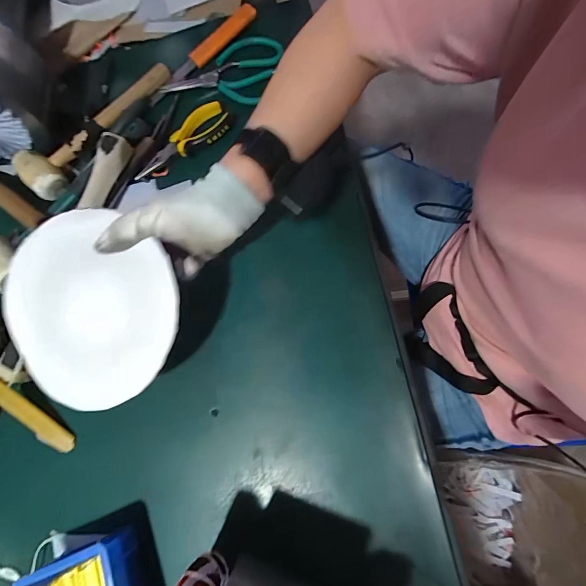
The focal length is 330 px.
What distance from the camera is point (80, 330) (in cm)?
33.9

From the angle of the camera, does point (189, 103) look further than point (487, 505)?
No

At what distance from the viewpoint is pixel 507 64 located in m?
0.263

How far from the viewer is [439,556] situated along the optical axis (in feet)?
1.039

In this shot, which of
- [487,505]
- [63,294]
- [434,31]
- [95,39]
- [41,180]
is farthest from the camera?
[487,505]

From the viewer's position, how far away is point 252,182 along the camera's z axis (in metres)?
0.307

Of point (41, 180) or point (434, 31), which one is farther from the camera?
point (41, 180)

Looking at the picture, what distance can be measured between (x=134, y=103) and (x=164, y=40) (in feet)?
0.472

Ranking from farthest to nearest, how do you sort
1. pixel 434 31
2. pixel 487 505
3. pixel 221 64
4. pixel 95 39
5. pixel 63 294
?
pixel 487 505 > pixel 95 39 > pixel 221 64 > pixel 63 294 > pixel 434 31

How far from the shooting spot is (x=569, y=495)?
0.605 m

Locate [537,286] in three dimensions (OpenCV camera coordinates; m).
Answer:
(0.194, -0.005, 0.262)

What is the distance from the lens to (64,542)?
0.359 metres

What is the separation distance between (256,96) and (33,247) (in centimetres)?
34.3

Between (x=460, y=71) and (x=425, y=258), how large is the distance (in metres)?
0.334

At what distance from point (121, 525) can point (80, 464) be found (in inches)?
3.33

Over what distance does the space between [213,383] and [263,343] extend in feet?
0.240

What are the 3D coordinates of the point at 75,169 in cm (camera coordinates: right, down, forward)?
(-32.2, -18.4, 49.1)

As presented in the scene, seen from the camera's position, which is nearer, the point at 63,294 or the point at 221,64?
the point at 63,294

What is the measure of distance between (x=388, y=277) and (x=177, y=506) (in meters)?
0.894

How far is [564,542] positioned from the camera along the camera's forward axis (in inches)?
24.44

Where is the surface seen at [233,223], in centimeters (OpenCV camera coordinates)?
(-5.8, -6.6, 31.8)

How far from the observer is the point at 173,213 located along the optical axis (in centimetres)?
29.1

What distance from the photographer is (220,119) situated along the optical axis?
454 mm
